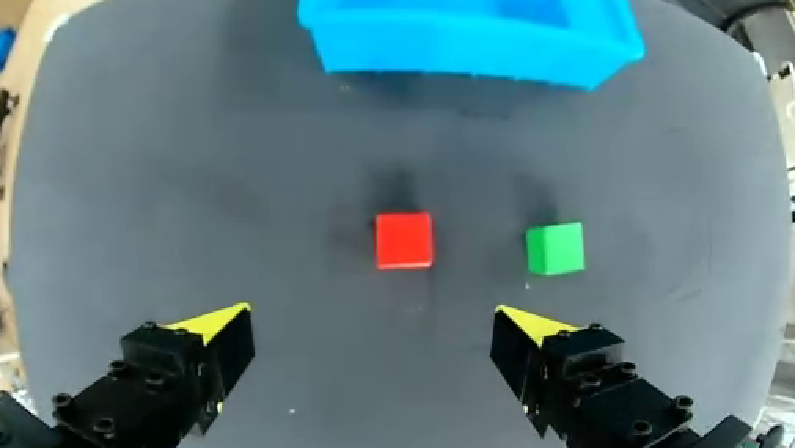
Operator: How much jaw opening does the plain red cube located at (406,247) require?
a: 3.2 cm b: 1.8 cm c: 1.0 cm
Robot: a
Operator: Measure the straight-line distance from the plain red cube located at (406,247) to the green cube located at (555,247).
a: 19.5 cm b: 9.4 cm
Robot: b
